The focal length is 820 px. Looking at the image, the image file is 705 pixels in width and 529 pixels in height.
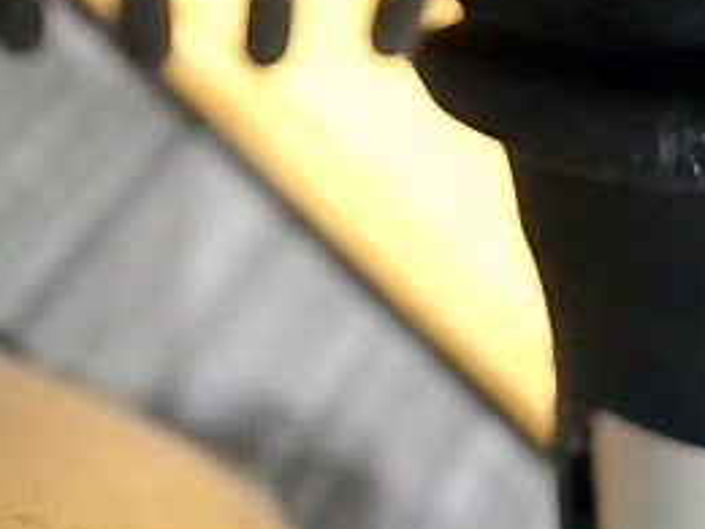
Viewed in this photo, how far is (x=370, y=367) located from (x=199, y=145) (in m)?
0.229

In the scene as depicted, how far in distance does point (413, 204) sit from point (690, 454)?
42.0 centimetres

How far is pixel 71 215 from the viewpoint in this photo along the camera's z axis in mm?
563

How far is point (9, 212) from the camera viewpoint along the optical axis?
1.761 ft

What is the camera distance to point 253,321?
0.638 metres

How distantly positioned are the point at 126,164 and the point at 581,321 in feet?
1.800

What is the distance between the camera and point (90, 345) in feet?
1.859

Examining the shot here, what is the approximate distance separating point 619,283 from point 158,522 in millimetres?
70

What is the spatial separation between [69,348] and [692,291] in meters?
0.540

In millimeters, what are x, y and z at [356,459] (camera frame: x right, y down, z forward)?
(0, 154, 682)

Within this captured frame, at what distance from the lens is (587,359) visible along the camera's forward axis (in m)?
0.080

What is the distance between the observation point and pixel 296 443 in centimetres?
65.4

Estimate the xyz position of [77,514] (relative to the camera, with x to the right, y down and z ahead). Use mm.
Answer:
(-35, 32, 102)

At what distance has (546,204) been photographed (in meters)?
0.074

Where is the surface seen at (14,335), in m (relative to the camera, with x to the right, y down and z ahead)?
(-0.231, 0.049, 0.535)

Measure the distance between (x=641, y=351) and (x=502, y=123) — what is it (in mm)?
22

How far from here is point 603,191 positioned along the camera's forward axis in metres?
0.068

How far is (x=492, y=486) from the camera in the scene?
75.0 cm

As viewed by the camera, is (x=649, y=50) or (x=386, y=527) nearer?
(x=649, y=50)
